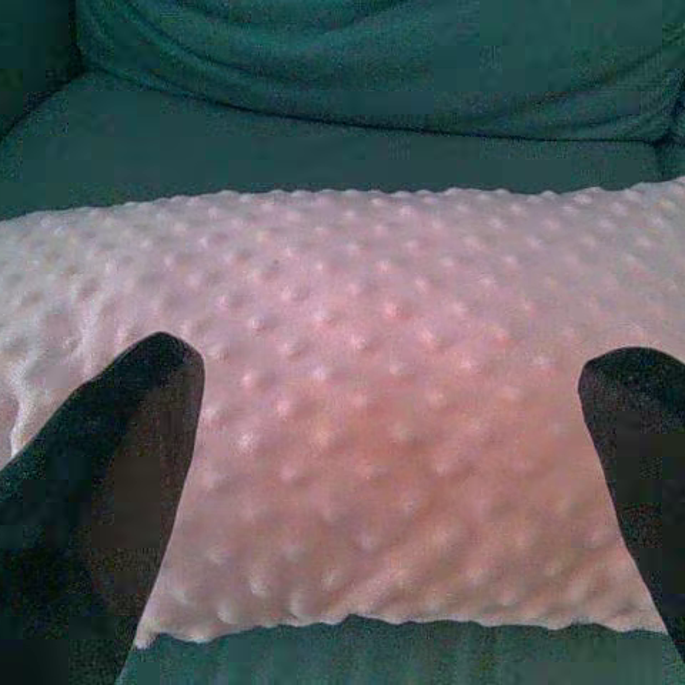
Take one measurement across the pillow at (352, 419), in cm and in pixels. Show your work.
Real size ~ 17.9 cm
Edges: (345, 192), (359, 614)
Apparent size = sqrt((359 - 345)**2 + (614 - 192)**2) = 422 px
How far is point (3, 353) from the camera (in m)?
0.211
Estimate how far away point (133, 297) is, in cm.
21.5
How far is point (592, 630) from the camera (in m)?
0.226
